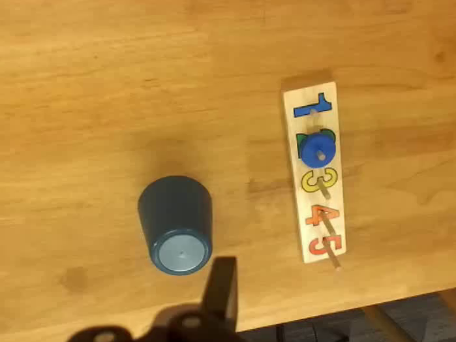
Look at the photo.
To grasp the platform, what opening width is needed, in centimetres?
Answer:
5.4 centimetres.
I'm curious how wide the dark blue-grey cup is. Report lengths in centimetres.
Answer:
6.8 centimetres.
how long is the thing, the dark blue-grey cup
Report lengths in centimetres.
Answer:
10.3 centimetres.
